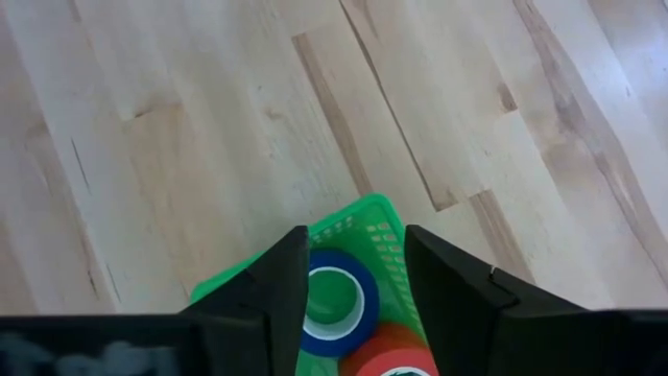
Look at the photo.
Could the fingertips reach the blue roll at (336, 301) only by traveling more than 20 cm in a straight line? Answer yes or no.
no
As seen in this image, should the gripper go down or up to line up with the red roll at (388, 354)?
down
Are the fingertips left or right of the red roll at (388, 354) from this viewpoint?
left
